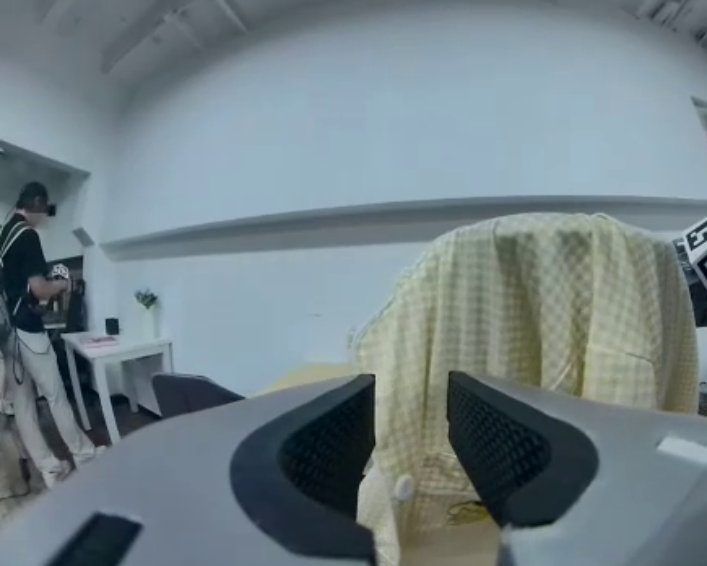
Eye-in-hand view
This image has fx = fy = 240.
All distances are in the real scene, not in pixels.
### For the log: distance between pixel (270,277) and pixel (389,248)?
27 inches

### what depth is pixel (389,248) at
46 inches

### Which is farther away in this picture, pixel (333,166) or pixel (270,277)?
pixel (270,277)

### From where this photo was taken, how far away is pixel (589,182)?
28 inches

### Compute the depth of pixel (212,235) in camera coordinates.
61 inches

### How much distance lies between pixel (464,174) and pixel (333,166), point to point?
24 inches

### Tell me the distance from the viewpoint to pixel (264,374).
58 inches

